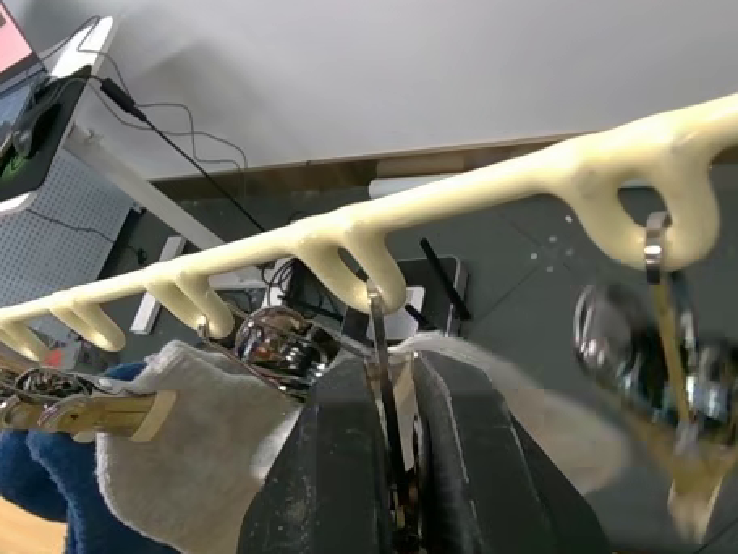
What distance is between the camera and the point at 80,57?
107.1cm

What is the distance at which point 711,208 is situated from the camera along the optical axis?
8.1 cm

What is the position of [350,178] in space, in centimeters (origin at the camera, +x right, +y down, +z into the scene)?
(-4.6, -22.9, 150.3)

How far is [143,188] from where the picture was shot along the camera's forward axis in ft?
3.867

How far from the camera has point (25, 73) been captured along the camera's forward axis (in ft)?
3.797

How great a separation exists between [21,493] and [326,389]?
18.8cm

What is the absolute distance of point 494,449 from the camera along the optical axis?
7.1 cm

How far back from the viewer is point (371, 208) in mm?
101

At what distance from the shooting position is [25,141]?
3.334 ft

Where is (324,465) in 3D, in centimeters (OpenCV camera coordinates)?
(-0.5, 2.0, 6.7)

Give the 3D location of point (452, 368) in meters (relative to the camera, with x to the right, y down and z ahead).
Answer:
(0.011, 0.013, 0.087)

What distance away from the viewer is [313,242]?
10.6cm

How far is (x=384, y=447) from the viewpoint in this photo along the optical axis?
0.236ft
